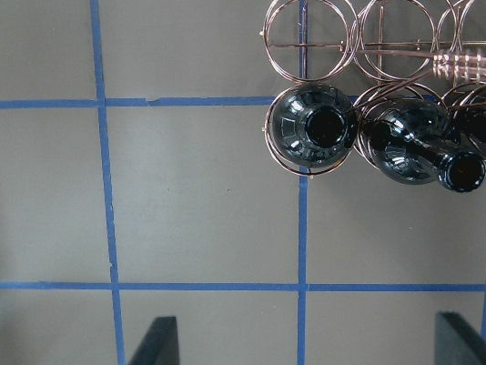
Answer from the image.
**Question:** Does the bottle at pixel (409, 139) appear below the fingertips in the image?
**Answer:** no

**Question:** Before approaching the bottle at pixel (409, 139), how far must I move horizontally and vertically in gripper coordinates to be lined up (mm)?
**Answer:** right: 91 mm, up: 65 mm

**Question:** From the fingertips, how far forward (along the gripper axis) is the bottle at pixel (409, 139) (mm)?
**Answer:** 166 mm

